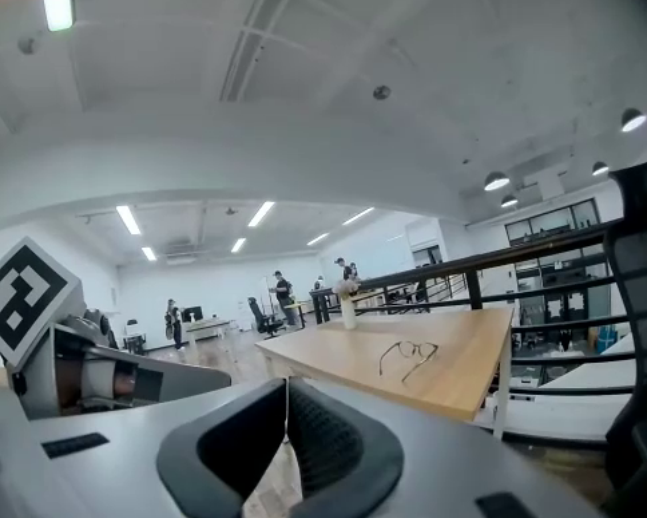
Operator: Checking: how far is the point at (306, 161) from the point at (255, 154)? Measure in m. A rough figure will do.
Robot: 0.7 metres
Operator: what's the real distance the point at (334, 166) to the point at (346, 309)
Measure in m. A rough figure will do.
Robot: 2.2 metres
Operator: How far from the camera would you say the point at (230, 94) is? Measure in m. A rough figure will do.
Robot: 1.8 metres
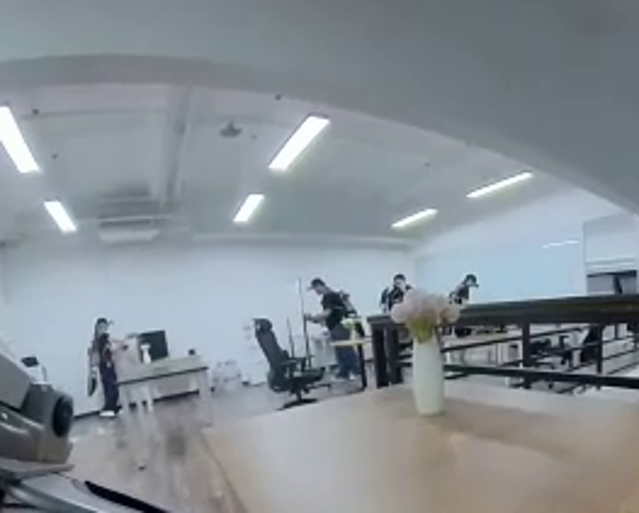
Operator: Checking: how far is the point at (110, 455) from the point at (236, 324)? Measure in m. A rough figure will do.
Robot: 2.9 metres
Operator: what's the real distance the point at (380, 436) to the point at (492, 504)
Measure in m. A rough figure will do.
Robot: 0.4 metres
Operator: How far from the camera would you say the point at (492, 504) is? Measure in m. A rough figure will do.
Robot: 0.3 metres
